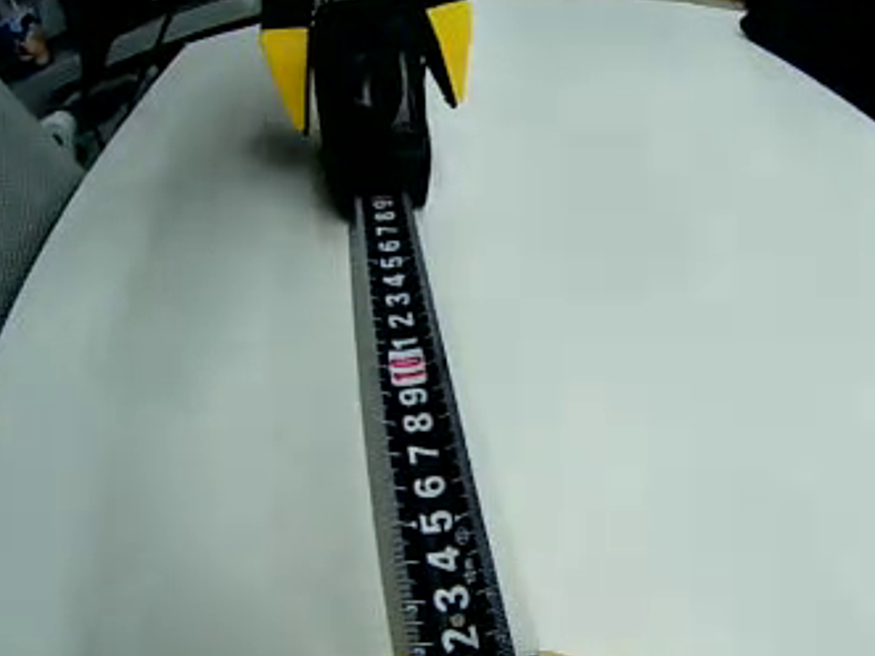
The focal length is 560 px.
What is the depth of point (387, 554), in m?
0.14
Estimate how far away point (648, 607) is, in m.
0.13
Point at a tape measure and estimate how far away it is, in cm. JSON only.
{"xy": [432, 543], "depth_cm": 13.8}
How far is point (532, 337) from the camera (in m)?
0.19
